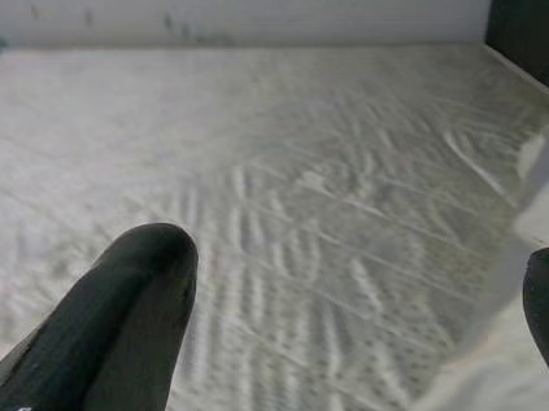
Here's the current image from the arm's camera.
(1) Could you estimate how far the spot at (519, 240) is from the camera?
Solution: The estimated depth of the spot at (519, 240) from the camera is 20.2 in.
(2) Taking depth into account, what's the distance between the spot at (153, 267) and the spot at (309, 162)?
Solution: In the real scene, the spot at (153, 267) and the spot at (309, 162) are separated by 31.5 in, point to point.
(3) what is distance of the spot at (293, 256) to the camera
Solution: Measured from the camera, the spot at (293, 256) is 26.6 in away.
